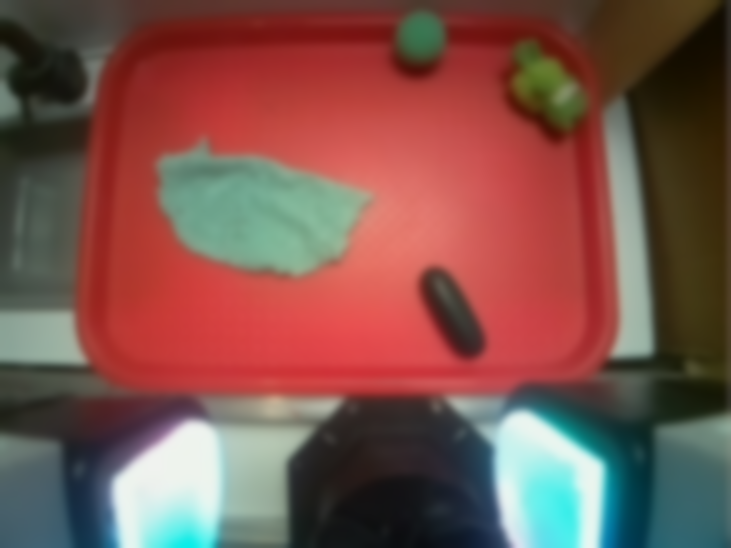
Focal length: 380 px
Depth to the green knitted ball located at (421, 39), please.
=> ~11.2 inches
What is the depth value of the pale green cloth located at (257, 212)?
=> ~11.7 inches
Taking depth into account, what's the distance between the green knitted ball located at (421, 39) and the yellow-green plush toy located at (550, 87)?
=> ~4.2 inches
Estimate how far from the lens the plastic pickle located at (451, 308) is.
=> ~10.7 inches
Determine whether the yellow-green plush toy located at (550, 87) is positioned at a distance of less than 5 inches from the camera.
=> Nope
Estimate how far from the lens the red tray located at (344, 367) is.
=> ~11.3 inches
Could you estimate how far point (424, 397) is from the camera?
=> ~10.5 inches
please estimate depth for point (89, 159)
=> ~11.6 inches
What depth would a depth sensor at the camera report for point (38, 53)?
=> ~10.8 inches
